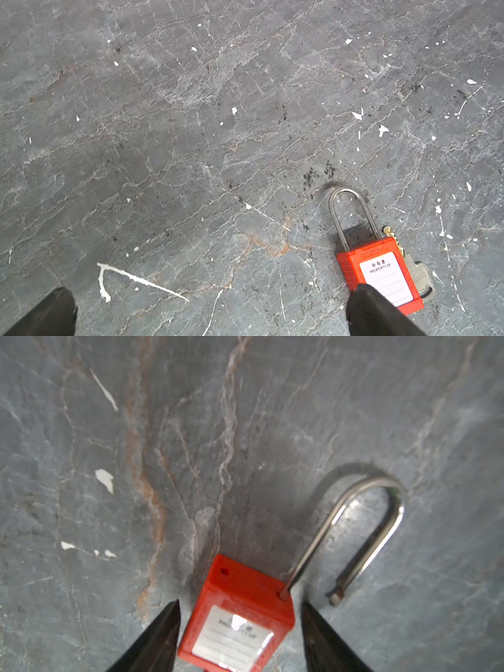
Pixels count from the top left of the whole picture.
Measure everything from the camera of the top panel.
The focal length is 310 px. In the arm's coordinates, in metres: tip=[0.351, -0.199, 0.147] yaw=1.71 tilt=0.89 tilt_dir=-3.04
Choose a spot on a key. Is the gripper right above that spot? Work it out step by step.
Key: pixel (421, 277)
Where the gripper would land: (200, 295)
Error right in the image ≈ 0.166 m
Error up in the image ≈ 0.010 m
Image right, in the arm's axes = (cos(yaw), sin(yaw)) = (cos(1.71), sin(1.71)) = (-0.139, 0.990)
Image up, in the arm's axes = (-sin(yaw), cos(yaw)) = (-0.990, -0.139)
Move = error right * image right + error up * image up = 0.166 * (-0.139, 0.990) + 0.010 * (-0.990, -0.139) = (-0.033, 0.163) m
Target = tip + move = (0.351, -0.199) + (-0.033, 0.163) = (0.318, -0.036) m
Distance to move = sqrt((-0.033)^2 + 0.163^2) = 0.166 m
Lined up (within 0.02 m)? 0.166 >= 0.02, so no
